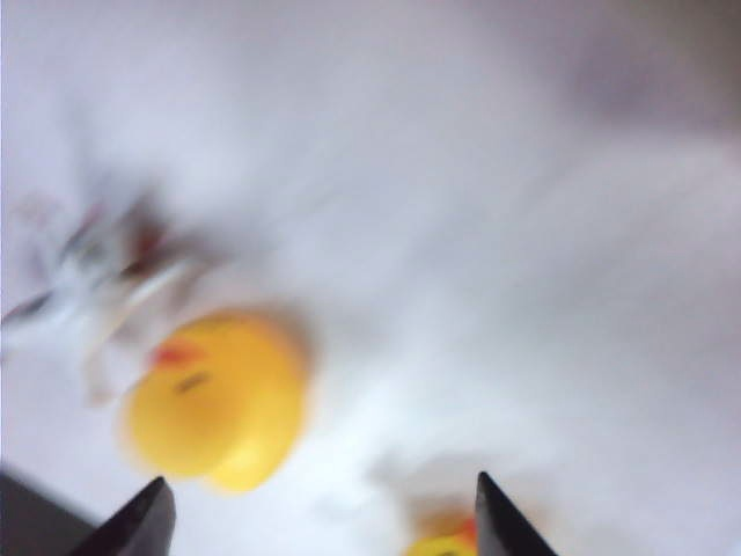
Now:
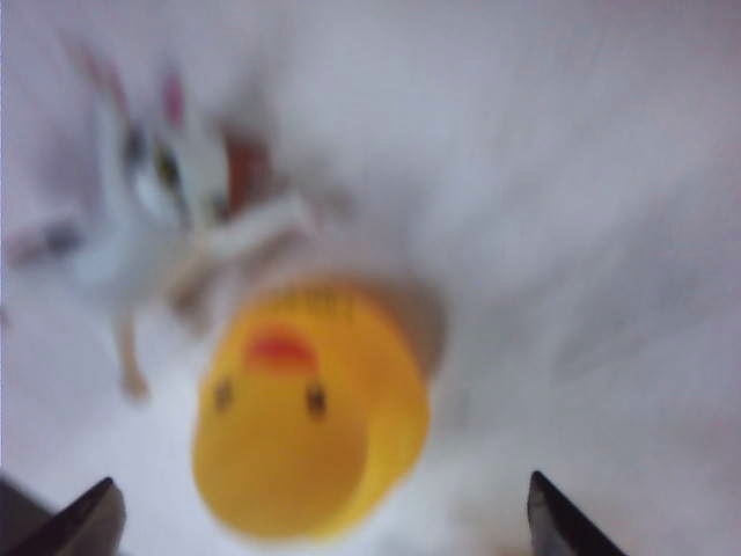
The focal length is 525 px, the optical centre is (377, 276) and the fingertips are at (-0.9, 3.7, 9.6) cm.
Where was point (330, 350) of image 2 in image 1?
[215, 351]
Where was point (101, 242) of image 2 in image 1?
[54, 307]
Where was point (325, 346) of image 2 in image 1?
[212, 349]
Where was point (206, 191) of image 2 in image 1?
[109, 269]
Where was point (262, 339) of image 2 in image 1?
[166, 352]
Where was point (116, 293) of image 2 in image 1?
[69, 335]
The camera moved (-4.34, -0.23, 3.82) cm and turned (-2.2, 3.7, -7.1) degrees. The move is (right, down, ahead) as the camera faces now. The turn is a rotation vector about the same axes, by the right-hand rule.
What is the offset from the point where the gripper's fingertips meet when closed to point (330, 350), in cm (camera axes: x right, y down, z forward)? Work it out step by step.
Same point in image 1: (215, 351)
Lens distortion: small
With the camera's turn undone = (215, 351) rotated by (2.2, -3.7, 7.1) degrees = (171, 309)
Parallax in x = 171 - 330 = -159 px
Pixels from centre = 171 - 377 = -206 px
Depth = (focal length * move right - pixels from centre * move ahead) / parallax = (525 * (-4.34) - (-206) * 3.82) / (-159) = (-2278.5 - (-786.92)) / (-159) = -1491.58 / (-159) = 9.4 cm
Right of the camera = (x - centre x) * depth / focal length = (330 - 377) * 9.4 / 525 = -0.8 cm
Down from the camera = (y - centre y) * depth / focal length = (350 - 276) * 9.4 / 525 = 1.3 cm
Offset = (right, down, depth) - fingertips = (-0.8, 1.3, 9.4) - (-0.9, 3.7, 9.6) = (0.1, -2.4, -0.2) cm
Would the fingertips close on that exact spot? no
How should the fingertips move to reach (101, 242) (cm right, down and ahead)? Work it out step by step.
Same point in image 1: (54, 307)
Lens distortion: small
With the camera's turn undone = (54, 307) rotated by (2.2, -3.7, 7.1) degrees = (5, 244)
Parallax in x = 5 - 101 = -96 px
Pixels from centre = 5 - 377 = -372 px
Depth = (focal length * move right - pixels from centre * move ahead) / parallax = (525 * (-4.34) - (-372) * 3.82) / (-96) = (-2278.5 - (-1421.04)) / (-96) = -857.46 / (-96) = 8.9 cm
Right of the camera = (x - centre x) * depth / focal length = (101 - 377) * 8.9 / 525 = -4.7 cm
Down from the camera = (y - centre y) * depth / focal length = (242 - 276) * 8.9 / 525 = -0.6 cm
Offset = (right, down, depth) - fingertips = (-4.7, -0.6, 8.9) - (-0.9, 3.7, 9.6) = (-3.8, -4.3, -0.7) cm
Would the fingertips close on that exact spot? no
